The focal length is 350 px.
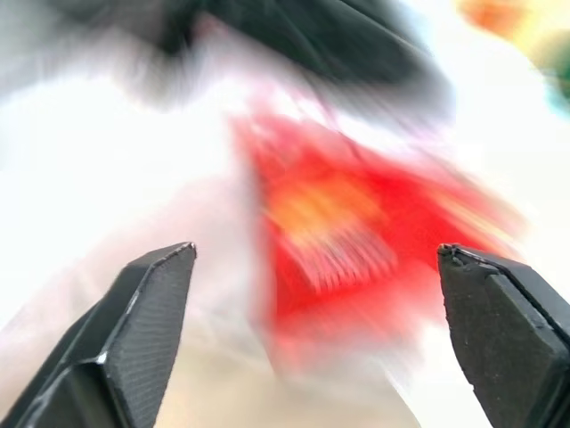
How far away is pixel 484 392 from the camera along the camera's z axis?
7.7 centimetres

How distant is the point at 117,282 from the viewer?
7.3 cm

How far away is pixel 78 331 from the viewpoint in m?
0.063

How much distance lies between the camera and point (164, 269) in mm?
81

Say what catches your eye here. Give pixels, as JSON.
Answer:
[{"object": "red packet", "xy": [356, 232]}]

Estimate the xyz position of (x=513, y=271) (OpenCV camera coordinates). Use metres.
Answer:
(0.050, 0.012, 0.076)

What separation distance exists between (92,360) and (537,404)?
7.8 centimetres

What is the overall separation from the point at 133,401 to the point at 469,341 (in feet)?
0.248

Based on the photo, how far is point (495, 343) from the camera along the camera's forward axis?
7.4cm

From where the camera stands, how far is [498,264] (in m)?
0.079

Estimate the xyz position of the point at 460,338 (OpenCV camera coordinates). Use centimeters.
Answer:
(4.6, 3.1, 8.9)

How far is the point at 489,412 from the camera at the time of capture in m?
0.076

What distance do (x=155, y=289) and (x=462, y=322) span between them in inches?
2.93

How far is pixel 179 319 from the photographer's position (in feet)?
0.301

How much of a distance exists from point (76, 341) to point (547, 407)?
0.083 metres
